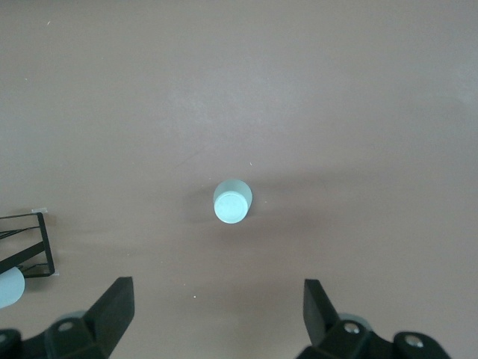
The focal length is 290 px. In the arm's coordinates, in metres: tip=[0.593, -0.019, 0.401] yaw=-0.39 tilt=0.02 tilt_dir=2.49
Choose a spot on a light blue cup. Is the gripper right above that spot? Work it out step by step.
Light blue cup: at (233, 194)
Going straight down, the gripper lands at: (236, 195)
Offset right in the image: about -0.004 m
Offset up in the image: about 0.002 m
Image right, in the arm's axes = (cos(yaw), sin(yaw)) = (cos(-0.39), sin(-0.39)) = (0.925, -0.380)
Image up, in the arm's axes = (-sin(yaw), cos(yaw)) = (0.380, 0.925)
Move = offset right * image right + offset up * image up = -0.004 * (0.925, -0.380) + 0.002 * (0.380, 0.925) = (-0.003, 0.003) m
Target = tip + move = (0.593, -0.019) + (-0.003, 0.003) = (0.590, -0.016) m
Distance to move = sqrt((-0.003)^2 + 0.003^2) = 0.004 m
Lined up (within 0.02 m)? 0.004 < 0.02, so yes
